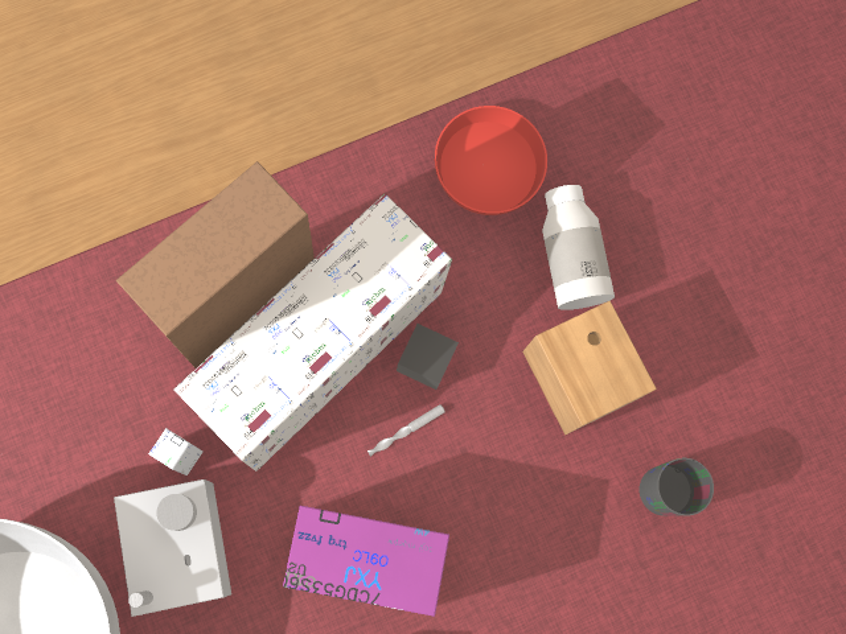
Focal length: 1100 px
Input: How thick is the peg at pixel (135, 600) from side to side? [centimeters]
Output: 1.0
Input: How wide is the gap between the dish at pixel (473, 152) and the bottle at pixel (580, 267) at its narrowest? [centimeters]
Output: 0.6
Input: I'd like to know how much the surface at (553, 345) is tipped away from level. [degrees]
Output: 0
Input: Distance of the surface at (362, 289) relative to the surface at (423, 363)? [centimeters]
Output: 9.5
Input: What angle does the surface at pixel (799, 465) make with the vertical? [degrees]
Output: 90
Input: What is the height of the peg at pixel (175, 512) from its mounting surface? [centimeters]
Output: 1.8
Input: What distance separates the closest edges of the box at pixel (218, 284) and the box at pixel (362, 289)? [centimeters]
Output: 0.4
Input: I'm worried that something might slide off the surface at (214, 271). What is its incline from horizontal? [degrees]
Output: 0
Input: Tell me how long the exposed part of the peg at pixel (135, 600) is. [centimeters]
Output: 3.8
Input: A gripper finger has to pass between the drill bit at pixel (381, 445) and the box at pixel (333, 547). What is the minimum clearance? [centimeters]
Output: 4.9
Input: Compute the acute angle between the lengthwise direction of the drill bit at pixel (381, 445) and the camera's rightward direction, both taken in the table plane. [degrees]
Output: 32
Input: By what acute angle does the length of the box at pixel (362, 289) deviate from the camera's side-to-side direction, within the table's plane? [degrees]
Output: 45
